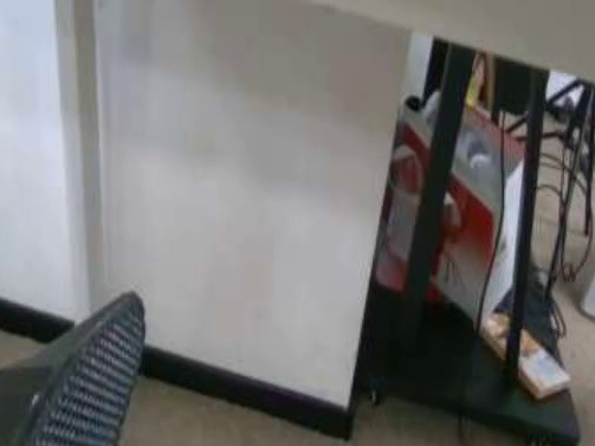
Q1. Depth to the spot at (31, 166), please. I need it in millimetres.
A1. ~950 millimetres.

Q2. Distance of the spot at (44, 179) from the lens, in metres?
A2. ~0.954 metres.

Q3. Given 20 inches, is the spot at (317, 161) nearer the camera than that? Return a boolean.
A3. False

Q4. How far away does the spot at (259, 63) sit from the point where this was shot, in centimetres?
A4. ~82.6 centimetres.

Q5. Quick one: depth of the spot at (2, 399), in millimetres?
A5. ~91 millimetres.

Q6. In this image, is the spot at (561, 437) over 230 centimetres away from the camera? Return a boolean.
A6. False

